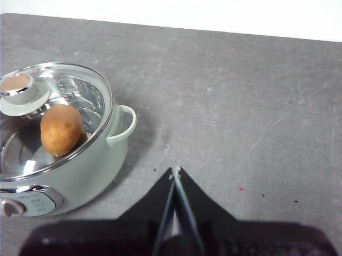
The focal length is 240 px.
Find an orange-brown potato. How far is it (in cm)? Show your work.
Pixel: (60, 129)
Opposite edges: (44, 148), (76, 109)
Apparent span = √((76 − 44)² + (148 − 109)²) = 50 px
Real span ≈ 8.3 cm
Distance = focal length × real span / apparent span = 240 × 8.3 / 50 = 39.8 cm
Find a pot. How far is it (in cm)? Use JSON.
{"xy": [81, 176], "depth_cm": 34.0}
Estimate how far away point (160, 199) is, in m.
0.092
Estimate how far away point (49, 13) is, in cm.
86.5
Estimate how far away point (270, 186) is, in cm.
42.2
